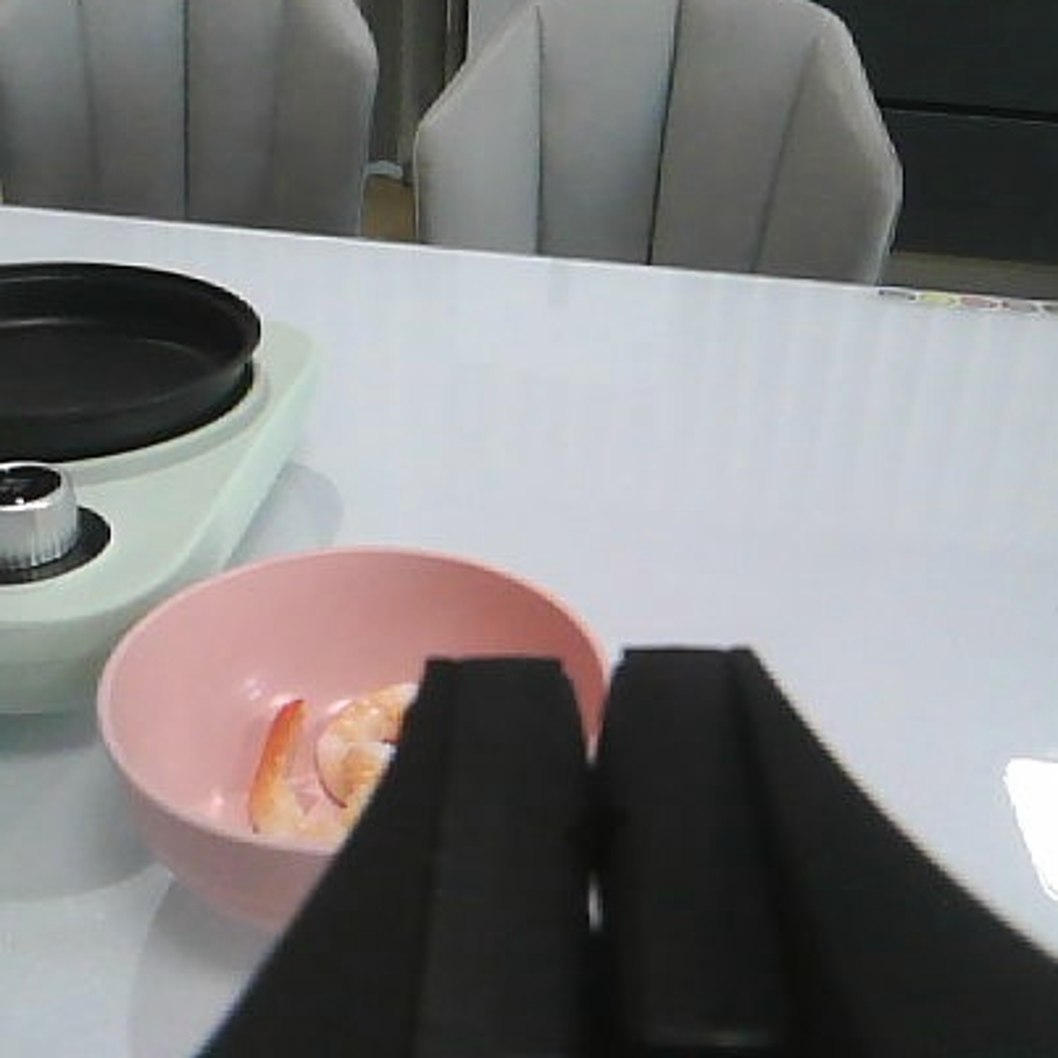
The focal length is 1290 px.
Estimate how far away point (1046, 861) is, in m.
0.387
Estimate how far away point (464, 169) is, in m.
1.278
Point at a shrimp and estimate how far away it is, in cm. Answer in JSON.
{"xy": [361, 735], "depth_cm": 37.7}
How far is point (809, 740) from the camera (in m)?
0.098
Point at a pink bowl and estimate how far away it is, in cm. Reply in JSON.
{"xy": [332, 625], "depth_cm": 39.2}
